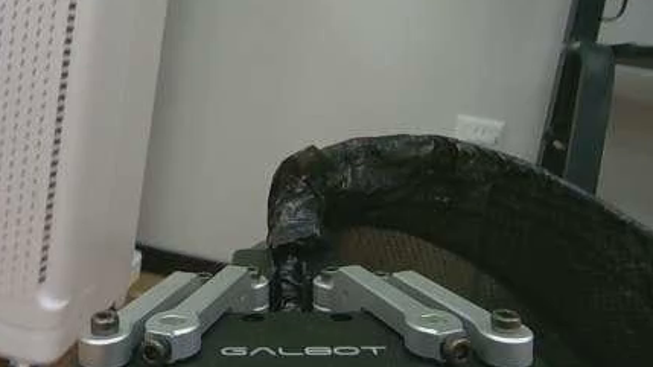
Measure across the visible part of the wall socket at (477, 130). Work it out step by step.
True size ≈ 8.5 cm
Opposite edges: (455, 127), (501, 135)
Size in the image = sqrt((501 - 455)^2 + (135 - 127)^2) = 47 px
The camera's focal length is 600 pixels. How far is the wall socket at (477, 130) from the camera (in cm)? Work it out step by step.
Distance from the camera = focal length * true size / size in the image = 600 * 8.5 / 47 = 108.5 cm
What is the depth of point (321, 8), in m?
1.13
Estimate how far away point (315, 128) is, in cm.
116.2
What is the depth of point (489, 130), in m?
1.09
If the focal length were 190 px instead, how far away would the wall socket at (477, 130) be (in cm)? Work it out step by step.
Distance from the camera = focal length * true size / size in the image = 190 * 8.5 / 47 = 34.4 cm
